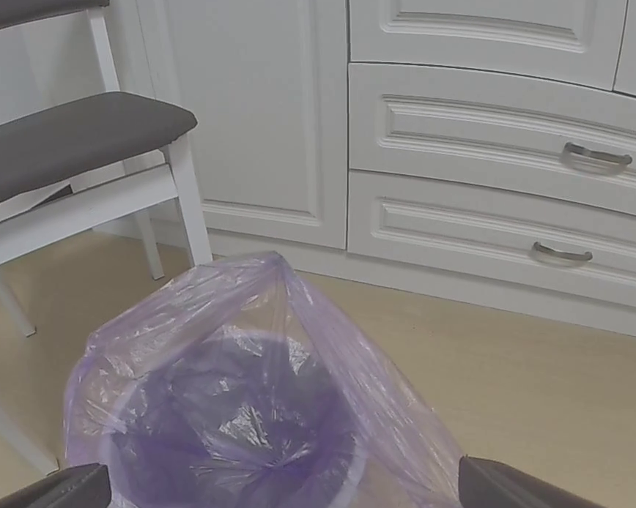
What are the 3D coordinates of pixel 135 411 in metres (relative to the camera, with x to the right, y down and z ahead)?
(-0.165, 0.144, 0.304)

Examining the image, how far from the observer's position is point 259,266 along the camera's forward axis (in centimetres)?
33.5

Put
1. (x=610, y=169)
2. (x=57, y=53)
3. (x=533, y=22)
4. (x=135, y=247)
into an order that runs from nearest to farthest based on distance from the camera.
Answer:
(x=533, y=22) < (x=610, y=169) < (x=57, y=53) < (x=135, y=247)

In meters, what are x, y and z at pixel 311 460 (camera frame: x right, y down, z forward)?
(-0.004, 0.204, 0.344)

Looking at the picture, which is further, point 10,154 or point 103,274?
point 103,274

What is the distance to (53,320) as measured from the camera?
2.379ft

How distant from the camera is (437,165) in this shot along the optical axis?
61.2cm

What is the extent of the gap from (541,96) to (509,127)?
0.066 m

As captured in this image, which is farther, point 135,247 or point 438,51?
point 135,247

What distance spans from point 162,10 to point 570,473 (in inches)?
39.98

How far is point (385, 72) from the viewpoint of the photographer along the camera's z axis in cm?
55.6

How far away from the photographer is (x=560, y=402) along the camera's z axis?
1.823ft

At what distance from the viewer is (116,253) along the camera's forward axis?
36.90 inches

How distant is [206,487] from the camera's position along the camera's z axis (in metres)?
0.350

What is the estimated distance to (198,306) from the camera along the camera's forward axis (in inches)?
12.97

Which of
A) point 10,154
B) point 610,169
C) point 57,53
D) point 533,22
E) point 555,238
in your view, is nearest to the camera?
point 10,154

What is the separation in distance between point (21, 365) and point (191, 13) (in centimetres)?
75.8

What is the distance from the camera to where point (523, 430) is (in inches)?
20.49

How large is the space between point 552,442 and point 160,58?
952 mm

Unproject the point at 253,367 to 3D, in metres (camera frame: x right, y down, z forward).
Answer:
(-0.065, 0.116, 0.374)

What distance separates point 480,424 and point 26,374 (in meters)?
0.831

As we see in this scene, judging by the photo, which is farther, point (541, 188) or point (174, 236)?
point (174, 236)

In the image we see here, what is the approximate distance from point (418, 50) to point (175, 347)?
0.521 metres
